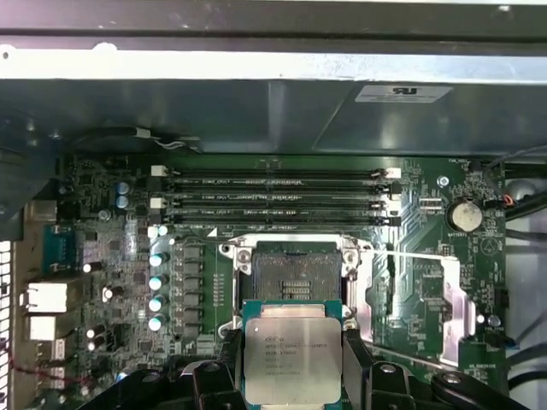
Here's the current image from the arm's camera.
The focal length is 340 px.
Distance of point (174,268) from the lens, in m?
The estimated depth of point (174,268) from the camera is 0.226 metres.
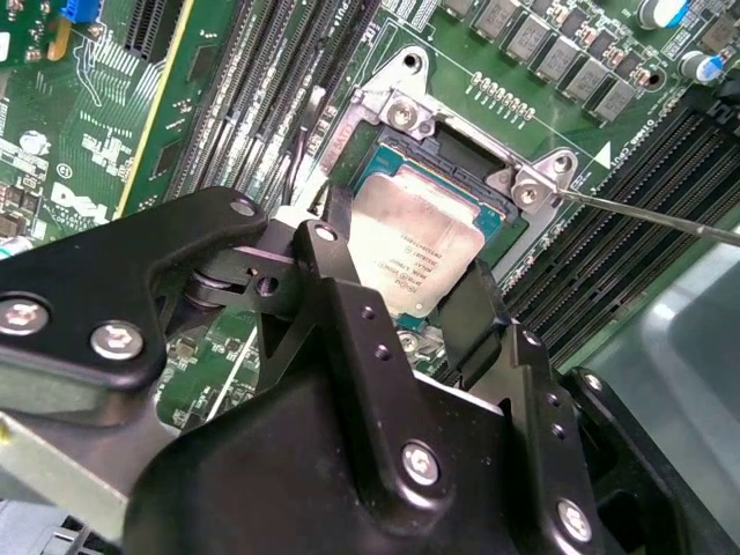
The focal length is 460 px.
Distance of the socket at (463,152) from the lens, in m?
The estimated depth of the socket at (463,152) from the camera is 0.143 metres.
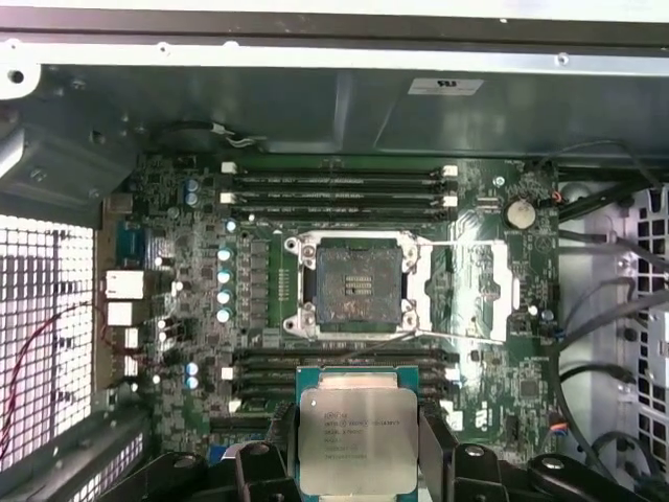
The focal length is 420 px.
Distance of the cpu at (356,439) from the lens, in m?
The estimated depth of the cpu at (356,439) from the camera is 0.148 metres.
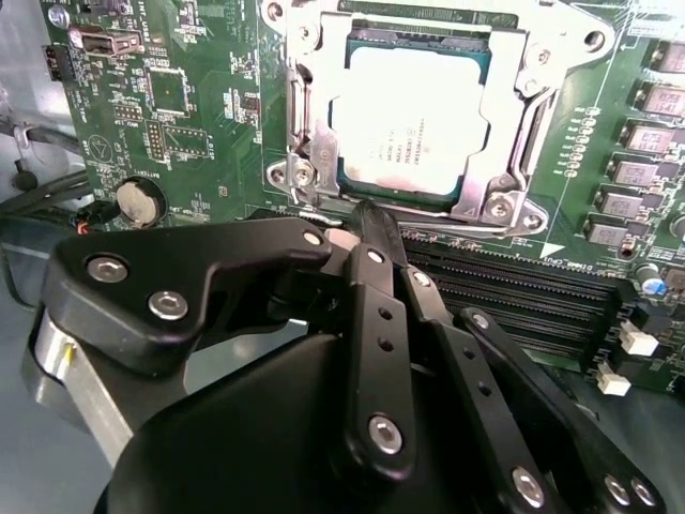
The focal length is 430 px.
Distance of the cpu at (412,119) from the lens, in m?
The estimated depth of the cpu at (412,119) from the camera is 0.132 metres.
